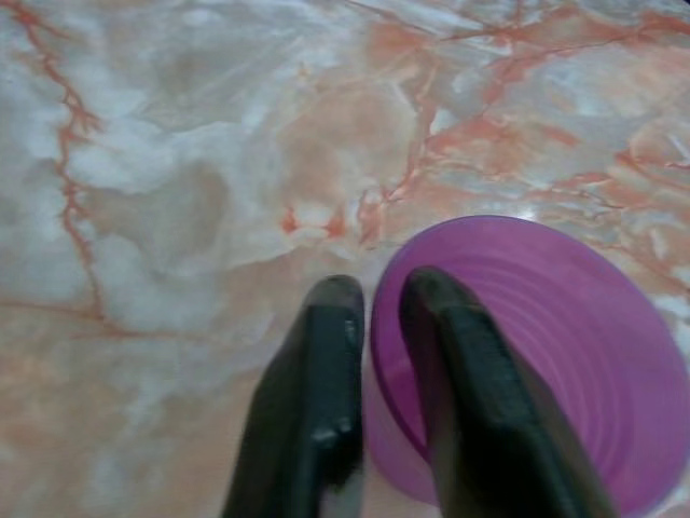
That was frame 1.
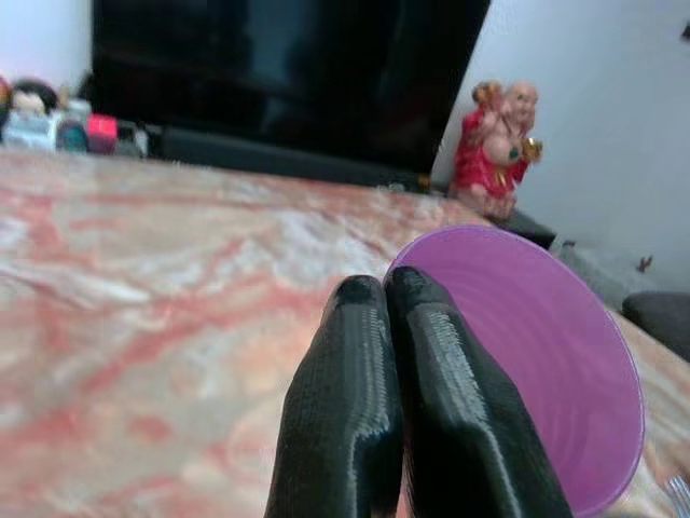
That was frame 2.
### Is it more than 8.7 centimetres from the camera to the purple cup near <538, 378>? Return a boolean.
True

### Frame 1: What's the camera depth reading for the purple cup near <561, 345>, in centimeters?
13.0 centimetres

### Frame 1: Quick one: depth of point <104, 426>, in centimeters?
15.8 centimetres

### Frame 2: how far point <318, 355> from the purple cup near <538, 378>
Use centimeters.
10.3 centimetres

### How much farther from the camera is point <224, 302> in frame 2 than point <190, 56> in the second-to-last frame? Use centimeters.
10.1 centimetres

